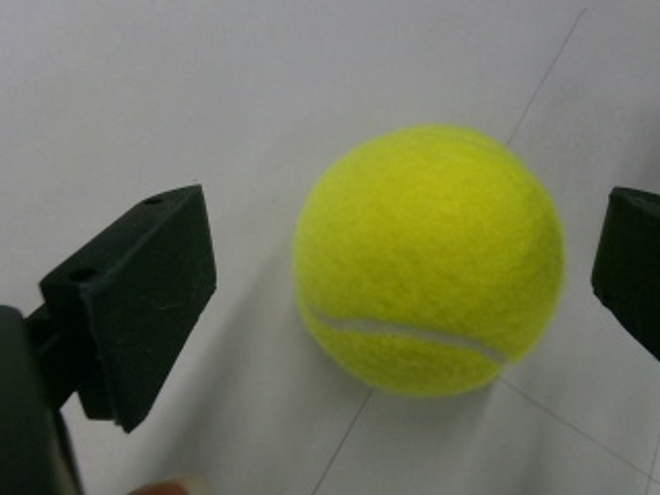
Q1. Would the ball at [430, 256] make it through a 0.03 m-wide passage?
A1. Nope.

